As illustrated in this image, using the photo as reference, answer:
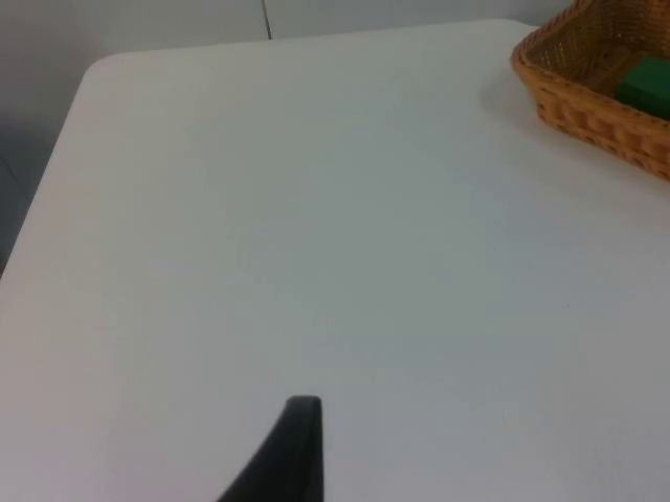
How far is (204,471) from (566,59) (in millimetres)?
495

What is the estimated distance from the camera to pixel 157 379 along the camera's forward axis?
464mm

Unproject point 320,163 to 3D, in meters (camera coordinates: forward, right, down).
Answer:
(0.603, -0.017, -0.094)

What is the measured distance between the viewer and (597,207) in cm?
53.8

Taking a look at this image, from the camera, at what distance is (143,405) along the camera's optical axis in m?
0.451

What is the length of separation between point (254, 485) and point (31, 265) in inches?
20.80

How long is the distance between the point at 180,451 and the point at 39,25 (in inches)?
21.33

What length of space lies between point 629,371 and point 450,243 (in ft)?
0.537

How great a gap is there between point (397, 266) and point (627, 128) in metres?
0.217

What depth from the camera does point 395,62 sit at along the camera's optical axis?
27.59 inches

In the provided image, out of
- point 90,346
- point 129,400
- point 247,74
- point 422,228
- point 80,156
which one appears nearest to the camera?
point 129,400

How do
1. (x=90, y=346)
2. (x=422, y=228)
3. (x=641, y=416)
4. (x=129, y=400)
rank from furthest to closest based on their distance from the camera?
(x=422, y=228) > (x=90, y=346) > (x=129, y=400) > (x=641, y=416)

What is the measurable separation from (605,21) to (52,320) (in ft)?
1.911

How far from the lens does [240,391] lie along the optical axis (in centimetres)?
45.2

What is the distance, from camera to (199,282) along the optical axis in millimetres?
520

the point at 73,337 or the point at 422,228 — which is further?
the point at 422,228

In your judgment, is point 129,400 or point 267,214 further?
point 267,214

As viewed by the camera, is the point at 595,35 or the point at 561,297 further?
the point at 595,35

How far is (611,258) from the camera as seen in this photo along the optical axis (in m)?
0.501

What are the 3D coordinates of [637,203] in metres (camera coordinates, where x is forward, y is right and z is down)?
(0.537, 0.247, -0.049)

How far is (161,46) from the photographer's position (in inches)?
29.48

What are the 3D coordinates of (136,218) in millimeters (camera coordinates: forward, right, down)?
(575, -180, -40)

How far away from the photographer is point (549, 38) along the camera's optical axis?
596 millimetres
